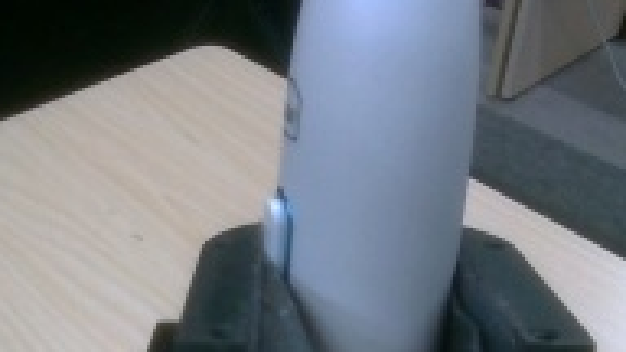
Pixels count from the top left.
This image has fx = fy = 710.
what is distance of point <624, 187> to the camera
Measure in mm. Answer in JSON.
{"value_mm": 1589}
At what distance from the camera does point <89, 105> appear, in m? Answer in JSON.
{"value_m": 0.547}
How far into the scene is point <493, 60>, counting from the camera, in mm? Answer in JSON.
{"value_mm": 1815}
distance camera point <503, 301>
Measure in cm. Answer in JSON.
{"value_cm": 8.0}
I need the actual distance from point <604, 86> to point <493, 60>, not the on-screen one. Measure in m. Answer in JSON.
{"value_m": 0.345}
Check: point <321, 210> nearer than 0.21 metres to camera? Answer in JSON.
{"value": true}
